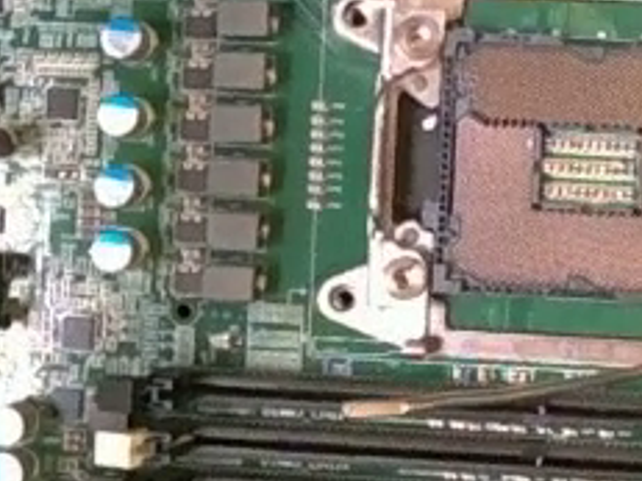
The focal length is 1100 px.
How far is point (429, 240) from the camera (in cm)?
21.6
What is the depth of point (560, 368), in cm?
21.8
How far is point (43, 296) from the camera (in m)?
0.222
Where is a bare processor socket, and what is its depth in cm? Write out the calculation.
Location: (579, 159)
Edge pixels: (588, 292), (598, 42)
Span in the image = sqrt((598 - 588)**2 + (292 - 42)**2) = 250 px
Physical span ~ 4.9 cm
Distance = focal length * physical span / span in the image = 1100 * 4.9 / 250 = 21.6 cm
